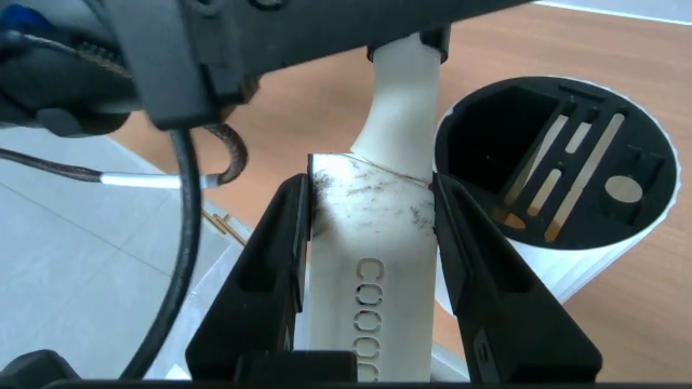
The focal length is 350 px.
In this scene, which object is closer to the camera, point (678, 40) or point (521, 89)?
point (521, 89)

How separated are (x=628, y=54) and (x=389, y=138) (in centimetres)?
62.7

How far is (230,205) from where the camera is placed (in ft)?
1.786

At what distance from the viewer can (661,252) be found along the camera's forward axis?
37.2 cm

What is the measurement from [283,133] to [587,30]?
1.786ft

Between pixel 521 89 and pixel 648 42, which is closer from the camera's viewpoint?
pixel 521 89

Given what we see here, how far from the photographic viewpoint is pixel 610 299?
358mm

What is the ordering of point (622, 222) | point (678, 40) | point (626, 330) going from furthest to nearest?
point (678, 40), point (626, 330), point (622, 222)

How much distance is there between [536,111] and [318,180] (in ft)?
0.690

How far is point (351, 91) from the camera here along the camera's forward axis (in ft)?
2.083

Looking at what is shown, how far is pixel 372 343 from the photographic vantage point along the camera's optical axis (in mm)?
122

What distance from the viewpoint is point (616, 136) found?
230 mm

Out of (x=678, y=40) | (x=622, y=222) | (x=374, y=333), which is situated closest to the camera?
(x=374, y=333)

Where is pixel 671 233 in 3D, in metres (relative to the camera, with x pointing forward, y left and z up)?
(0.380, -0.358, -0.041)

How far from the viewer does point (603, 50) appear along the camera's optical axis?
1.832ft

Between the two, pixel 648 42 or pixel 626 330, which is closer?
pixel 626 330

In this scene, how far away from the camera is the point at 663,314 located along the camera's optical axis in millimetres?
341

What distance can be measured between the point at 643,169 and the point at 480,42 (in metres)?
0.493

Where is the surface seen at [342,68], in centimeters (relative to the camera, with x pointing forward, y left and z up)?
(68.0, 0.3, 24.6)

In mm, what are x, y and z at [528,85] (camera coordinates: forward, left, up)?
(257, -136, 81)

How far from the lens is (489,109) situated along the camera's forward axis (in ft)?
0.866

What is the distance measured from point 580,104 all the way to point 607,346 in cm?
24.5

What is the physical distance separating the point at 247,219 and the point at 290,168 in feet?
0.349
